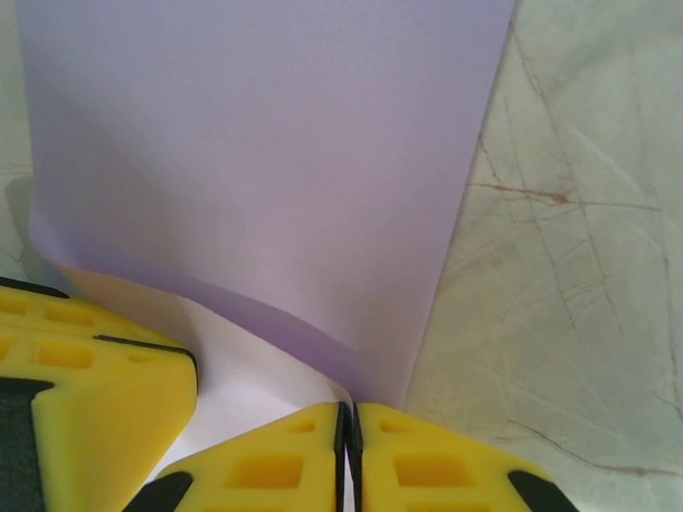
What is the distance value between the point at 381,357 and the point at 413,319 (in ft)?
0.037

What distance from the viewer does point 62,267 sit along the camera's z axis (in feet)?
0.360

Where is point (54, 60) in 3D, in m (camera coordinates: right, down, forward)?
(-0.061, -0.042, 0.093)

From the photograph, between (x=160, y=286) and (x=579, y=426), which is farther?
(x=160, y=286)

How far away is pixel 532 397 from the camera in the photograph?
0.271ft

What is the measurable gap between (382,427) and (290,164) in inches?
2.03

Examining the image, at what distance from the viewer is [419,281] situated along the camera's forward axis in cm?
8.3

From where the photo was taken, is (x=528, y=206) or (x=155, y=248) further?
(x=155, y=248)

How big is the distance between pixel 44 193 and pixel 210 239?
47 millimetres

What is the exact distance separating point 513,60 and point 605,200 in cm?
2.6

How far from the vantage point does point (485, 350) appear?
0.272 feet

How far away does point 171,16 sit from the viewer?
0.082m

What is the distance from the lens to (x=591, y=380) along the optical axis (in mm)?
78

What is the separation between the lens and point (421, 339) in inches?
3.39

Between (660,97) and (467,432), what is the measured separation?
0.222 ft

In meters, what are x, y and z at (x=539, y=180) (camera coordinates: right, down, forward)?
(0.032, -0.012, 0.071)

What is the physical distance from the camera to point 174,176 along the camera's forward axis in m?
0.092

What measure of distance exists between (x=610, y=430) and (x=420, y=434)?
0.120 ft

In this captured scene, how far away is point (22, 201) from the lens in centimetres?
10.8

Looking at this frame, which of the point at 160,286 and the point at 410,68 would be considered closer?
the point at 410,68

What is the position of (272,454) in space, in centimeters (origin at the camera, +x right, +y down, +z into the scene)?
(-1.1, 3.2, 7.0)
